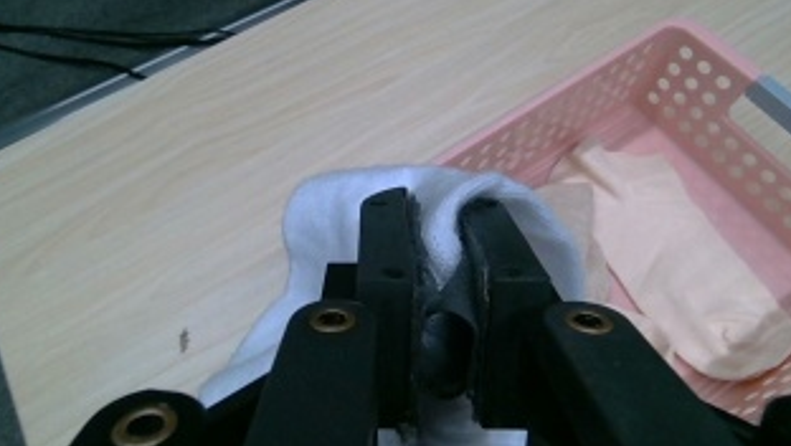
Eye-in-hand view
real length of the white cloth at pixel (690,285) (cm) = 17.5
